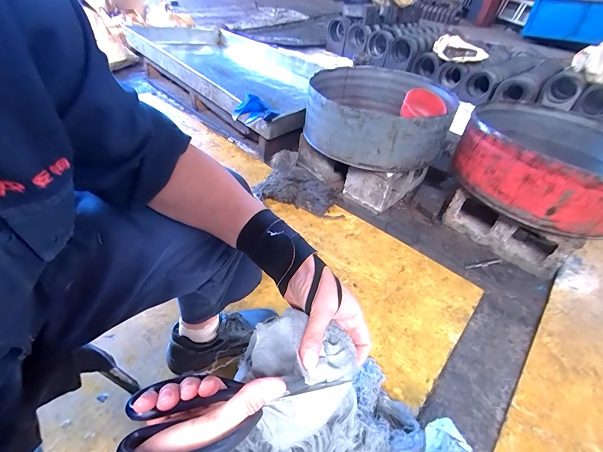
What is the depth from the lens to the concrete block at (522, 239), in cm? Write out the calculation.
Opposite edges: (446, 210), (565, 260)
True size across the view ≈ 43.7 cm
Size in pixels = √((565 − 446)² + (260 − 210)²) = 129 px
Focal length ≈ 310 px
Depth = focal length × true size / size in pixels = 310 × 43.7 / 129 = 105.0 cm
